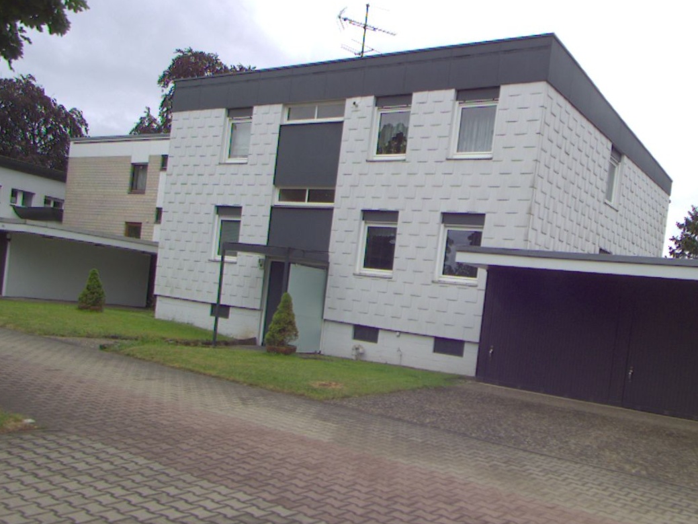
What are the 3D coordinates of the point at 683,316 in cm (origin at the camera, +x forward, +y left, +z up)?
(1021, -549, -83)

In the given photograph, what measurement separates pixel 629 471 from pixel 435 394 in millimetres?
4530

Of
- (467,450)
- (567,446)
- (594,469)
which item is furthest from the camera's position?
(567,446)

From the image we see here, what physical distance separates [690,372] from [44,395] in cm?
922

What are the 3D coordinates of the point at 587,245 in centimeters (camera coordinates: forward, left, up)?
(1644, -610, 45)

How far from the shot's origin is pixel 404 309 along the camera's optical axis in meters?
15.7

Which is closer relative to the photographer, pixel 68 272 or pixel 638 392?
pixel 638 392

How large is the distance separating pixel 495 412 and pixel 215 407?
3952 millimetres

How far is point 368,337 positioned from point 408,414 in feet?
25.6

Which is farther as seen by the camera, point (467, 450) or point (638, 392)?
point (638, 392)

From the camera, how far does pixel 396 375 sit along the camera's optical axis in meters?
12.8

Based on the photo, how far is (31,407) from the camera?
24.4ft

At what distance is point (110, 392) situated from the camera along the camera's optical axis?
8.57 metres

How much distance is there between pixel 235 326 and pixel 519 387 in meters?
9.97

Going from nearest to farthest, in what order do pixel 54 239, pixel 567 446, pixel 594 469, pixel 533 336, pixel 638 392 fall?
pixel 594 469 → pixel 567 446 → pixel 638 392 → pixel 533 336 → pixel 54 239

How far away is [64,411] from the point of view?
7.35 meters

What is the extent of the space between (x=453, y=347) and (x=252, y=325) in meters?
6.58

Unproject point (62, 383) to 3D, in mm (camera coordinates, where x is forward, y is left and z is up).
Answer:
(8984, 3596, -1508)

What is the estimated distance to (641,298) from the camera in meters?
10.7

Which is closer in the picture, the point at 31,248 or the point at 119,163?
the point at 31,248

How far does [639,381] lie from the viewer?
10502mm

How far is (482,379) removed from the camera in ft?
40.9

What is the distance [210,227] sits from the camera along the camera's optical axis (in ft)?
67.5
